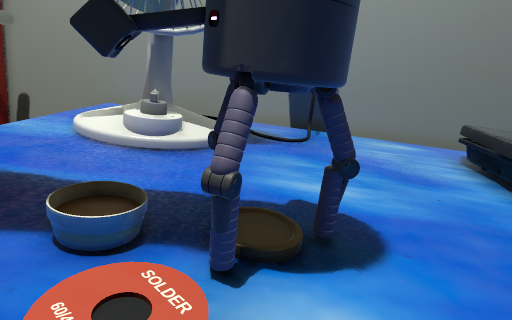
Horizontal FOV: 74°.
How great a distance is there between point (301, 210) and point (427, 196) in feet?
0.540

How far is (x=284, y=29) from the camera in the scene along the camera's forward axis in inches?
5.96

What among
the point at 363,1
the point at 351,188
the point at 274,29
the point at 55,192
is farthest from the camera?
the point at 363,1

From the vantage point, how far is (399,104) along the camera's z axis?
69.2 centimetres

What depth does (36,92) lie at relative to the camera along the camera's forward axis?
0.726m

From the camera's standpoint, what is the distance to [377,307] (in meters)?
0.171

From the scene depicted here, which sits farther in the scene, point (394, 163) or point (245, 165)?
point (394, 163)

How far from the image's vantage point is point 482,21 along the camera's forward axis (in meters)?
0.644

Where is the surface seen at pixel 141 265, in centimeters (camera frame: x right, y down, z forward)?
(-4.4, 4.1, 13.0)

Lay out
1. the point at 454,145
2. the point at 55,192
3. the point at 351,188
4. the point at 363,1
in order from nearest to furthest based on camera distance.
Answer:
the point at 55,192
the point at 351,188
the point at 363,1
the point at 454,145

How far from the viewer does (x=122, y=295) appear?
115mm

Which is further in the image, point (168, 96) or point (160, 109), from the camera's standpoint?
point (168, 96)

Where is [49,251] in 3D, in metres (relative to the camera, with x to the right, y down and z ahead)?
(-0.110, 0.049, 0.180)

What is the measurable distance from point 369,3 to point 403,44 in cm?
10.4

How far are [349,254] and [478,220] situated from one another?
0.553 feet

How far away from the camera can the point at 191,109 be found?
718mm

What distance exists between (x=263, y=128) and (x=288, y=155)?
182 millimetres

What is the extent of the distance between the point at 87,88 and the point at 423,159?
2.193 ft

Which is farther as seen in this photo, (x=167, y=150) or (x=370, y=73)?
(x=370, y=73)

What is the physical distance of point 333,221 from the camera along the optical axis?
0.221m

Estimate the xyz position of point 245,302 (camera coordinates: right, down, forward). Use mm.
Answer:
(-5, 68, 162)

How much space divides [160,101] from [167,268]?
317mm

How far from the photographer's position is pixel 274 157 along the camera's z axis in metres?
0.431
